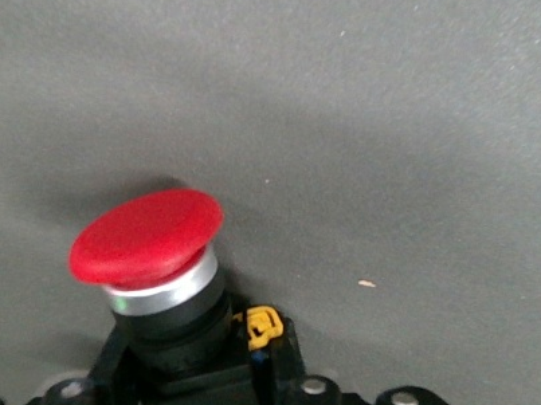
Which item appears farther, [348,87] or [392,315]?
[392,315]

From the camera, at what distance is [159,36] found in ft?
0.411

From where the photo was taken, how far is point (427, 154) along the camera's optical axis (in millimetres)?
142

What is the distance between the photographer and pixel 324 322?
0.156 m

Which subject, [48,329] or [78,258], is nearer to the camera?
[78,258]

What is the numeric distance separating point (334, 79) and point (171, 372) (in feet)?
0.280

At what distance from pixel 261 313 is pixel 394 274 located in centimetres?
4.0

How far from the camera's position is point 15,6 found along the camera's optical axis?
0.120 meters

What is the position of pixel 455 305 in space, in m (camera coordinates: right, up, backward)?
(0.054, -0.030, -0.159)

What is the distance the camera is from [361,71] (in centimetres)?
13.3

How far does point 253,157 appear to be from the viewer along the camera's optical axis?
5.42 inches

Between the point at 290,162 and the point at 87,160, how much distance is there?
2.11 inches

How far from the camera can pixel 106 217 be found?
13.0cm

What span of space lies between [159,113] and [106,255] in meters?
0.039

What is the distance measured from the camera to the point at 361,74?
133 mm

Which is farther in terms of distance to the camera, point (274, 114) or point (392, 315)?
point (392, 315)

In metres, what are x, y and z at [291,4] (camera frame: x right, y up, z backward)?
(0.005, 0.049, -0.126)

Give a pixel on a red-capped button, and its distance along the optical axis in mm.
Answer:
(149, 238), 121 mm
